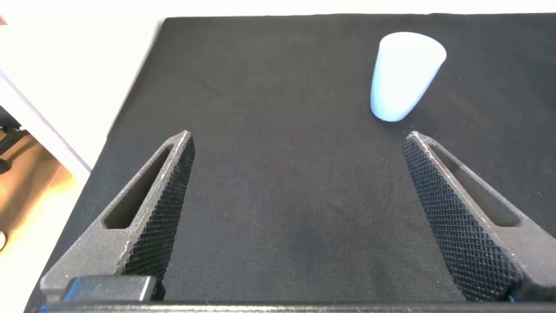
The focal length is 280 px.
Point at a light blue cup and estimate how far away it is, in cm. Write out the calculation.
Pixel: (406, 69)
Opposite edges: (376, 60), (425, 90)
Apparent size = sqrt((425 - 376)^2 + (90 - 60)^2) = 57 px
Physical size ≈ 7.3 cm
Distance from the camera = focal length * physical size / apparent size = 280 * 7.3 / 57 = 35.9 cm
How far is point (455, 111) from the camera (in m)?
0.425
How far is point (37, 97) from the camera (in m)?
0.327
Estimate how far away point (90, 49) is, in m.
0.399
